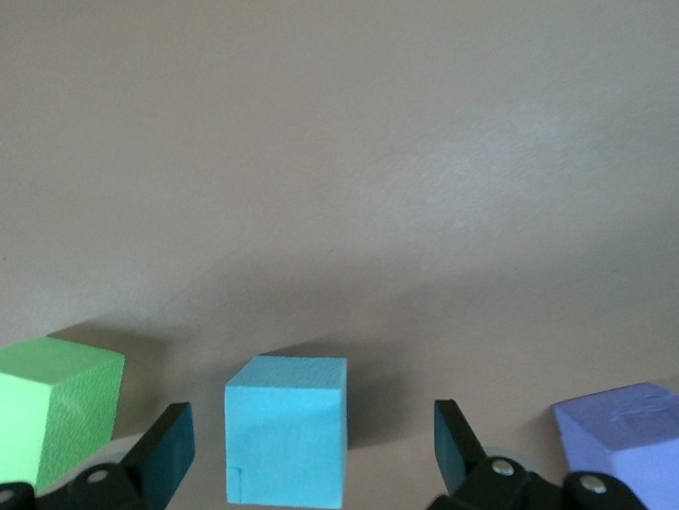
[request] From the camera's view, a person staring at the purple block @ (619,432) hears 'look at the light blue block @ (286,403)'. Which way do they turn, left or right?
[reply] left
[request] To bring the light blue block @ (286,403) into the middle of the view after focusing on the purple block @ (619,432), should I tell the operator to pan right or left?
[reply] left
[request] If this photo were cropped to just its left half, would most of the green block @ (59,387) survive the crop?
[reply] yes
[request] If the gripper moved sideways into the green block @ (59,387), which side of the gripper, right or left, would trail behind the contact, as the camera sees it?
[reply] right
